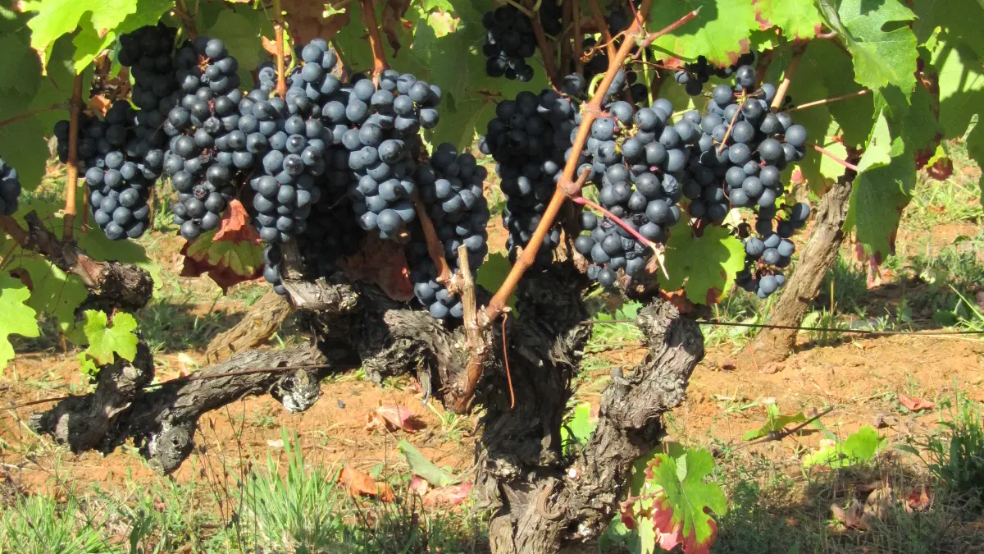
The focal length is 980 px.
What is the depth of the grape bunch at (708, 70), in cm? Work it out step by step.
Edge pixels: (674, 77), (754, 72)
Physical size ≈ 14.1 cm
Size in the image = sqrt((754 - 674)^2 + (77 - 72)^2) = 80 px
Depth = focal length * physical size / size in the image = 980 * 14.1 / 80 = 172.7 cm
